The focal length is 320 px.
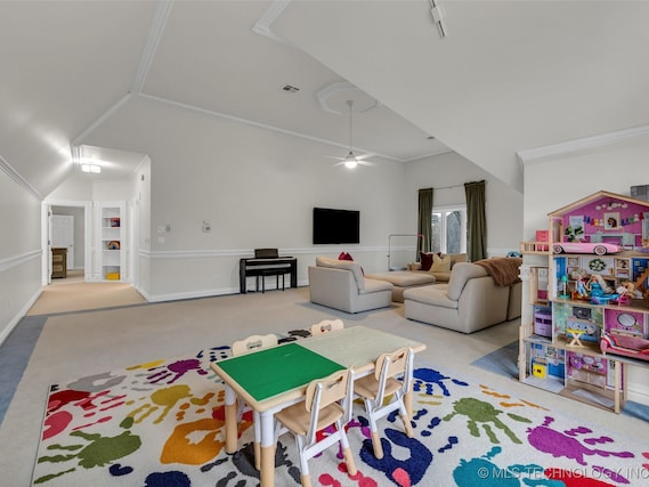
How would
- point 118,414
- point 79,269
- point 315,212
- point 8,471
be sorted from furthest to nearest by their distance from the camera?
point 79,269 → point 315,212 → point 118,414 → point 8,471

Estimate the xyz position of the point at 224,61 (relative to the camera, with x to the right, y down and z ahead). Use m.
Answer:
(-1.31, -2.38, 4.14)

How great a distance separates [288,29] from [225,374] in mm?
3108

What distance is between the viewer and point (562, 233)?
2516mm

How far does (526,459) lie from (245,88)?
5308 millimetres

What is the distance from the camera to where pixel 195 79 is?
465 cm

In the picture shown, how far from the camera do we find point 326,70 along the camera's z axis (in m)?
4.36

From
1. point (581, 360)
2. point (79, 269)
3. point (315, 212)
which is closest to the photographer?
point (581, 360)

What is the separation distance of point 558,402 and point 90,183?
994 cm

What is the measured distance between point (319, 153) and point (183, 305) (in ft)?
14.7

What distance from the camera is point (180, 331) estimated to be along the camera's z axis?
384cm

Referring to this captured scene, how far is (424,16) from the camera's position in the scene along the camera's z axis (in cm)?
214

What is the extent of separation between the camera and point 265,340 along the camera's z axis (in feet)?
6.79

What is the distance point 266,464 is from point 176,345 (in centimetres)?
243

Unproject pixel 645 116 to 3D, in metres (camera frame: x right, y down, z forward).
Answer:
(2.04, -0.81, 2.05)

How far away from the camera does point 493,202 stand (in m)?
7.43

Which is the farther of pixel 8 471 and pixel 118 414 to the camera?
pixel 118 414

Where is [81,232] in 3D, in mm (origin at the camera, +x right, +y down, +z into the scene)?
(-7969, -374, 10378)

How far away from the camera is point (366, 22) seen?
7.90 ft

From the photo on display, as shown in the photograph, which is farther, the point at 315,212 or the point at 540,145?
the point at 315,212

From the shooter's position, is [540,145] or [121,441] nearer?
[121,441]

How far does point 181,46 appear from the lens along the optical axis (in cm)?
383

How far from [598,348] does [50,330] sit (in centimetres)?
557
